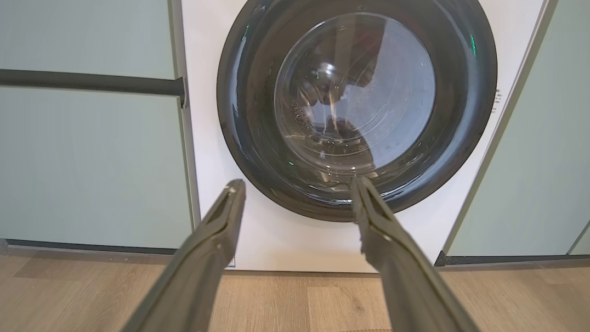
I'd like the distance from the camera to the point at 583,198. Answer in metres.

I'd estimate 0.659 metres.

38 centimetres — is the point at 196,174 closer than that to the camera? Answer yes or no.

No

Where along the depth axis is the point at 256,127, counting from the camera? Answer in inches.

It's roughly 19.7 inches from the lens.

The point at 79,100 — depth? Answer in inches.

It's 19.2 inches away.

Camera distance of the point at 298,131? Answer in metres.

Estimated at 0.535 metres.

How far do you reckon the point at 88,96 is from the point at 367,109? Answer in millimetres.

About 519 millimetres, straight-line.

